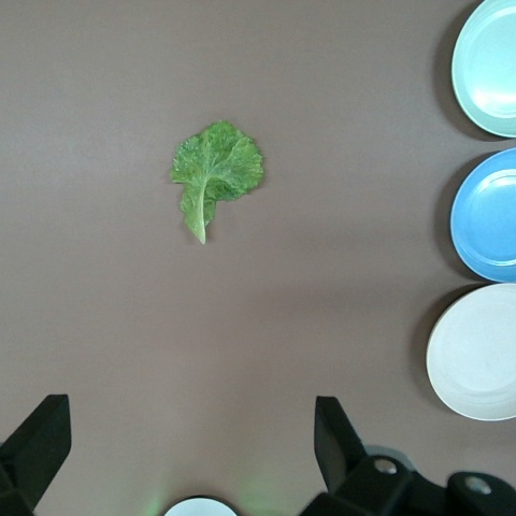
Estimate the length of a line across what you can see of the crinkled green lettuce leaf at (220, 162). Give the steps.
Physical size ≈ 14.2 cm
Edges: (179, 207), (247, 134)
Apparent size = √((247 − 179)² + (207 − 134)²) = 100 px
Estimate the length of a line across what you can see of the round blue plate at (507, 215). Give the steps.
Physical size ≈ 19.4 cm
Edges: (504, 151), (504, 282)
Apparent size = 282 − 151 = 131 px
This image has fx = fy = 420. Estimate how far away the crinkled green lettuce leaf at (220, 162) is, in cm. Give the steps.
Distance = focal length × physical size ÷ apparent size = 420 × 14.2 ÷ 100 = 59.6 cm
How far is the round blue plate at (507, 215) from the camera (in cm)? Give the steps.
Distance = focal length × physical size ÷ apparent size = 420 × 19.4 ÷ 131 = 62.2 cm
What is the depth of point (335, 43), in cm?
57.8
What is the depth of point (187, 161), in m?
0.60
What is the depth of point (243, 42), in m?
0.58
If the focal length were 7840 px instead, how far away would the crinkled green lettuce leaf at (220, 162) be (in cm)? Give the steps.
Distance = focal length × physical size ÷ apparent size = 7840 × 14.2 ÷ 100 = 1113.3 cm
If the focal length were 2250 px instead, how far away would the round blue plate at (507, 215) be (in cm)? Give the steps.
Distance = focal length × physical size ÷ apparent size = 2250 × 19.4 ÷ 131 = 333.2 cm
